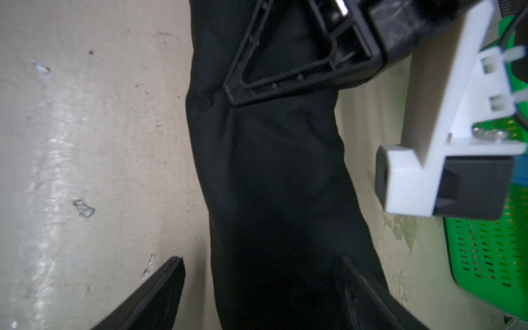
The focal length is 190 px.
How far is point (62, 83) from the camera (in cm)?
11.0
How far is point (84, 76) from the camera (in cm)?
11.5
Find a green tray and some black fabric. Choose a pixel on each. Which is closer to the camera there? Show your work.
Green tray: at (477, 241), depth: about 23.9 cm
Black fabric: at (286, 220), depth: about 10.7 cm
Compare the depths: 10.7 < 23.9
Closer to the camera: black fabric
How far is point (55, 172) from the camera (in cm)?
10.4
